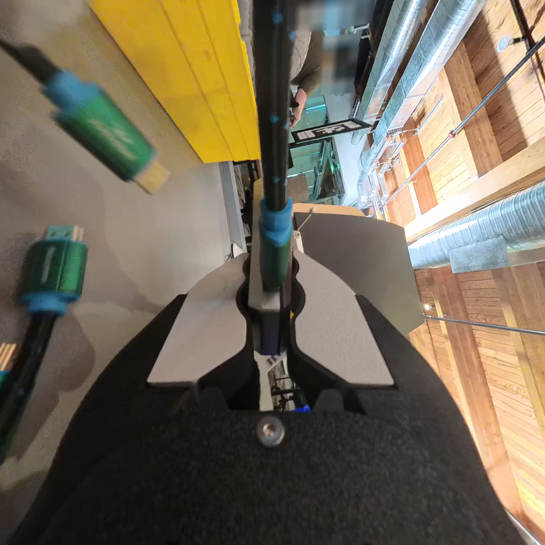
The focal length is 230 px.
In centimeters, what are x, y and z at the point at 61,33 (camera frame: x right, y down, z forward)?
(-12.5, -14.2, 13.5)

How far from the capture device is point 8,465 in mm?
79

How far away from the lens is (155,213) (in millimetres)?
203

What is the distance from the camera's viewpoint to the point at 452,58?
288.3 centimetres

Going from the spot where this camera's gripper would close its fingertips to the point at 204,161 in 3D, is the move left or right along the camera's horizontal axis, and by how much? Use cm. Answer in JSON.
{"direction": "left", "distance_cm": 10.9}

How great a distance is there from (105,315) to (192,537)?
127 millimetres

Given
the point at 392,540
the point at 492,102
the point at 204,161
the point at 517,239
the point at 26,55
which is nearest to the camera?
the point at 392,540

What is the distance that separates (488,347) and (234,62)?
4762 mm

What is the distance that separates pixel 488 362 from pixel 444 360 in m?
1.173

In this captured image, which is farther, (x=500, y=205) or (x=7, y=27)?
(x=500, y=205)

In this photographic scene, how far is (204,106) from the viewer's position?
25.9cm

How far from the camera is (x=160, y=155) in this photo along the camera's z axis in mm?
233

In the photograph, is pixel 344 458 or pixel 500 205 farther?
pixel 500 205

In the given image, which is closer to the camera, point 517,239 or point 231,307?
point 231,307

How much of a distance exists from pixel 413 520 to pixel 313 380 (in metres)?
0.034

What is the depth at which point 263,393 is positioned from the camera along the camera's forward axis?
52.2 cm

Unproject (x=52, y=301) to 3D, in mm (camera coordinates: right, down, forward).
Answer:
(-89, 12, 93)

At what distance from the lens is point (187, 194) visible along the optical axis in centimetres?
28.6

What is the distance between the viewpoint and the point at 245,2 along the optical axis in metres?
0.812

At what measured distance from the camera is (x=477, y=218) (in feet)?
7.235

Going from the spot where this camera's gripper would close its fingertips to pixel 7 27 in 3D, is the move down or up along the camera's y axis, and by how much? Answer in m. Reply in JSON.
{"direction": "up", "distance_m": 0.050}

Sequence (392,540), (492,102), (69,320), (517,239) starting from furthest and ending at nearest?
(492,102)
(517,239)
(69,320)
(392,540)

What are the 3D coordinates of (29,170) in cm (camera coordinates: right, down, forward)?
(-11.1, -4.7, 10.4)

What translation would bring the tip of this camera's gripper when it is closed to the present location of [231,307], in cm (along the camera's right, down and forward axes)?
(-1.5, 2.3, -5.7)

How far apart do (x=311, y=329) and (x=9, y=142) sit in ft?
0.488

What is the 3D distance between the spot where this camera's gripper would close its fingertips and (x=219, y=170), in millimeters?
419

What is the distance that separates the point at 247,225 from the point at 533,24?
11.330 feet
